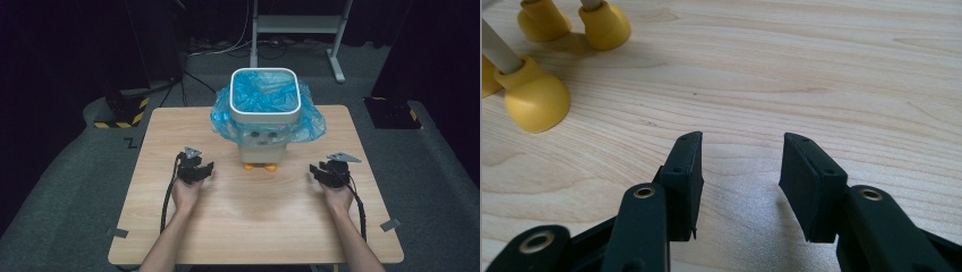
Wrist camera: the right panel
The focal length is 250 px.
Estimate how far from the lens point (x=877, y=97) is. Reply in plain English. In this image, the depth of point (x=877, y=97) is roughly 5.7in.
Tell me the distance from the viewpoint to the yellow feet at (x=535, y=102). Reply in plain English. The camera sees the yellow feet at (x=535, y=102) at a depth of 5.9in.
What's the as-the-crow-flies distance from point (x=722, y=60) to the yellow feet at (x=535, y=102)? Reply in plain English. Straight-line distance, point (x=722, y=60) to the yellow feet at (x=535, y=102): 4.8in.
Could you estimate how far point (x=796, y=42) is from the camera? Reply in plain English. In this image, the depth of point (x=796, y=42) is roughly 7.2in.
